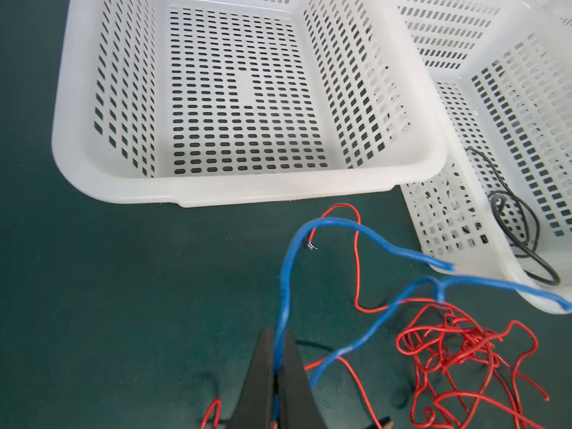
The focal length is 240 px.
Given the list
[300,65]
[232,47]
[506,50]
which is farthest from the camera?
[506,50]

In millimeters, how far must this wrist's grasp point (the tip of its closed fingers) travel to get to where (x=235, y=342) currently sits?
129

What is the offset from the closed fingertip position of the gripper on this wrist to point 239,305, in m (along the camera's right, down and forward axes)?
(-0.036, 0.028, 0.121)

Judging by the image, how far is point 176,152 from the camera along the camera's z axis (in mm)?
240

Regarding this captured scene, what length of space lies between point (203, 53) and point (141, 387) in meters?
0.331

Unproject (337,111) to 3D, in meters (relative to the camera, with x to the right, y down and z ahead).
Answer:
(0.060, -0.115, 0.287)

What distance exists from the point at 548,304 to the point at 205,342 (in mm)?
244

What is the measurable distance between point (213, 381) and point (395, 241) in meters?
0.223

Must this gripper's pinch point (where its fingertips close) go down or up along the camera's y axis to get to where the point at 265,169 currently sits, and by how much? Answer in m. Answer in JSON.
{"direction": "up", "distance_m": 0.094}

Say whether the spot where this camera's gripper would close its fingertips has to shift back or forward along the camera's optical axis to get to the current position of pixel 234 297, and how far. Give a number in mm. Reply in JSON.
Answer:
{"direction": "forward", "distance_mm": 122}

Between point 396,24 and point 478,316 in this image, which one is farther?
point 478,316

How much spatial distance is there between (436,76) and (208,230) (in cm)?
41.9

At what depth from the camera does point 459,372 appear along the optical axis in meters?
0.252

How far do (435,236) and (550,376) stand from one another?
190 millimetres

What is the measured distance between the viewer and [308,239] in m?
0.252

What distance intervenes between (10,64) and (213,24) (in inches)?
8.91

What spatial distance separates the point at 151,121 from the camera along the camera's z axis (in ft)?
0.732

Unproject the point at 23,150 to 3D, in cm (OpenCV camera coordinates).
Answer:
(-24.4, -5.5, 20.6)

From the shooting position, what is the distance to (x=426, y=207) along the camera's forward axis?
26.2cm

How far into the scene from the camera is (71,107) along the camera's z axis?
0.413 ft

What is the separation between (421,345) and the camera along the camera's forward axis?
0.768ft

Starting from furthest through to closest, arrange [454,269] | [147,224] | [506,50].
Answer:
[506,50]
[454,269]
[147,224]

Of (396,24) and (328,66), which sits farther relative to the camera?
(328,66)

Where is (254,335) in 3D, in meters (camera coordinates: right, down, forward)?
(-0.029, 0.098, 0.212)

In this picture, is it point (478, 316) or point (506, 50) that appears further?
point (506, 50)

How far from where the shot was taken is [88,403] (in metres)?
0.168

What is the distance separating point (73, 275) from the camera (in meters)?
0.188
